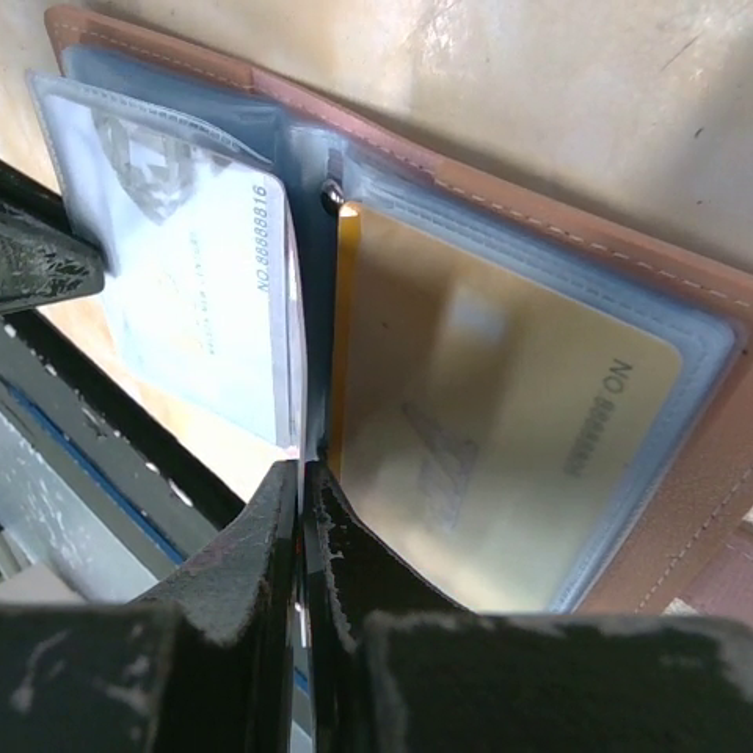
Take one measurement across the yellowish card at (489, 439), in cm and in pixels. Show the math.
Physical size ≈ 5.5 cm
Edge pixels: (334, 370), (612, 494)
Size in the image = √((612 - 334)² + (494 - 370)²) = 304 px
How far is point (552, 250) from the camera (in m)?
0.092
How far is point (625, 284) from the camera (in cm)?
8.8
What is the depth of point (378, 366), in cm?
12.4
